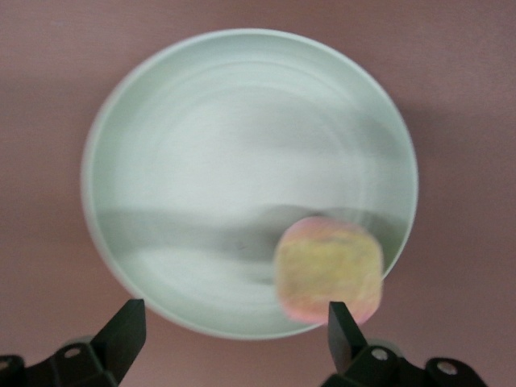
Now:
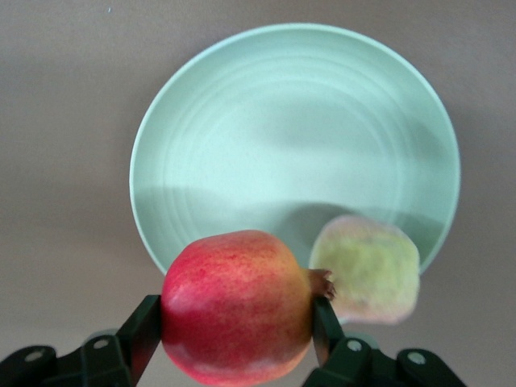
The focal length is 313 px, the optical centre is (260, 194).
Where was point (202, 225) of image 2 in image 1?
[168, 235]
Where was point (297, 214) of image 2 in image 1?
[263, 219]
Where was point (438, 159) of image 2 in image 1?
[396, 157]
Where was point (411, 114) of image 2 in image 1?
[366, 114]
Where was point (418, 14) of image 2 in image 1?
[365, 14]
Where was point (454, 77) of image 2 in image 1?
[406, 75]
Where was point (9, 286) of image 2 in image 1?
out of view
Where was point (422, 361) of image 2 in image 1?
on the gripper
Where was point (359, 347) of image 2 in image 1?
on the gripper
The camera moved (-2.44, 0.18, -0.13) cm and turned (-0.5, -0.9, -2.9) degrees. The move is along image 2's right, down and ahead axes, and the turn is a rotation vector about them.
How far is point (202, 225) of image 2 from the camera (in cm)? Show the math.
Same point in image 1: (168, 235)
Lens distortion: small
With the camera's turn undone = (168, 235) rotated by (0.5, 0.9, 2.9) degrees = (172, 227)
Shift in x = 172 - 202 = -30 px
Pixels from centre = 172 - 260 = -88 px
Depth = (focal length * move right - pixels from centre * move ahead) / shift = (313 * (-2.44) - (-88) * (-0.13)) / (-30) = (-763.72 - 11.44) / (-30) = -775.16 / (-30) = 25.8 cm
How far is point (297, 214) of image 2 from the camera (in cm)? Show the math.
Same point in image 1: (263, 219)
Lens distortion: small
With the camera's turn undone = (263, 219) rotated by (0.5, 0.9, 2.9) degrees = (267, 217)
Shift in x = 267 - 297 = -30 px
Pixels from centre = 267 - 260 = 7 px
Depth = (focal length * move right - pixels from centre * move ahead) / shift = (313 * (-2.44) - 7 * (-0.13)) / (-30) = (-763.72 - (-0.91)) / (-30) = -762.81 / (-30) = 25.4 cm
